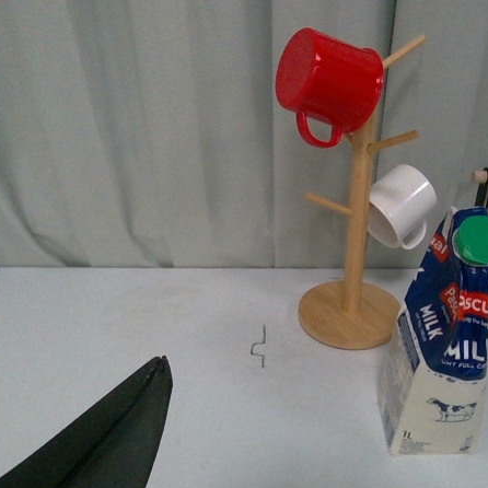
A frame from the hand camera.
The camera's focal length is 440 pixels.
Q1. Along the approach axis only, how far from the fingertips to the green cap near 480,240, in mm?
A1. Around 162 millimetres forward.

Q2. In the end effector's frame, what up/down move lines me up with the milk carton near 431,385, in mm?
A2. The up/down move of the end effector in its own frame that lines it up with the milk carton near 431,385 is 152 millimetres down.

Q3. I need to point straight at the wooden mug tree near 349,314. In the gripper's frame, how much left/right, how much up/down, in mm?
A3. Shift 47 millimetres to the right and 230 millimetres down.

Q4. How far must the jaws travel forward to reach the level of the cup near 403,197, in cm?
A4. Still 34.7 centimetres.

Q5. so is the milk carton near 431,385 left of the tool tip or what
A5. Nope.

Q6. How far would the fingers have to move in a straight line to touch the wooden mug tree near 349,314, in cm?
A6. About 41.1 centimetres straight-line.

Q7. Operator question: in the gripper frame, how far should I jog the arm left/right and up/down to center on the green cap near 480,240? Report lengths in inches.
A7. The sideways and vertical offset from the gripper's axis to the green cap near 480,240 is 4.0 inches to the right and 1.9 inches down.

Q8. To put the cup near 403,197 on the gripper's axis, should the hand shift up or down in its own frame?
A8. To aim directly at the cup near 403,197, the end effector must shift, in its own frame, down.

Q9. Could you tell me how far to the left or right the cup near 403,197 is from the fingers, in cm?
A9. It's 9.5 centimetres to the right.

